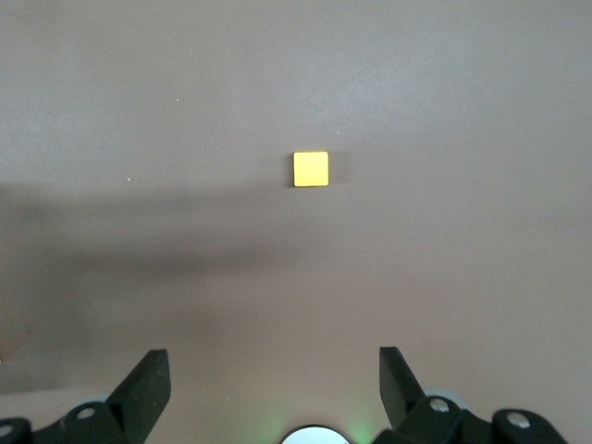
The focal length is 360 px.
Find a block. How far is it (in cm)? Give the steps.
Location: (311, 168)
Opposite edges: (294, 169), (329, 168)
Span in the image = √((329 - 294)² + (169 - 168)²) = 35 px
Real span ≈ 5.3 cm
Depth = focal length · real span / span in the image = 360 · 5.3 / 35 = 54.5 cm
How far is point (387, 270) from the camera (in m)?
0.617
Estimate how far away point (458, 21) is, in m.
0.519
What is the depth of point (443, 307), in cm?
63.2
